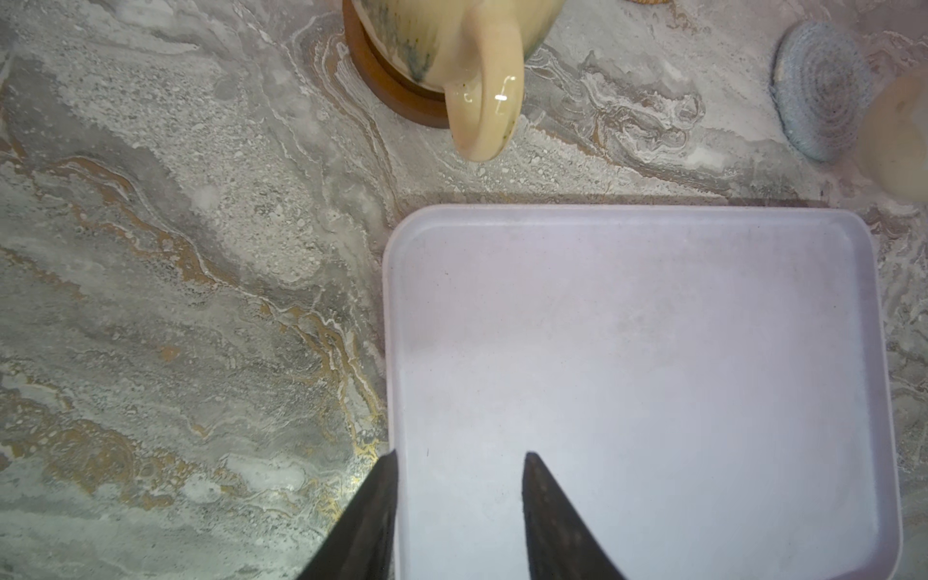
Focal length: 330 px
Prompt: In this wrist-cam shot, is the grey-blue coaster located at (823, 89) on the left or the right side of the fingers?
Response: right

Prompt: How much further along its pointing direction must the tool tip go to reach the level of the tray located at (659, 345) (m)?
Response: 0.118

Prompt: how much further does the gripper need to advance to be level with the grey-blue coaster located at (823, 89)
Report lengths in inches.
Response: 9.5

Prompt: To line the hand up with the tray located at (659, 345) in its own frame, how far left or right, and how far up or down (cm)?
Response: right 13.5, then down 4.7

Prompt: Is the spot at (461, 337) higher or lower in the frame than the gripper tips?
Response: higher

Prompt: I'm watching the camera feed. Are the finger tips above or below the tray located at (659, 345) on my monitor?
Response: below

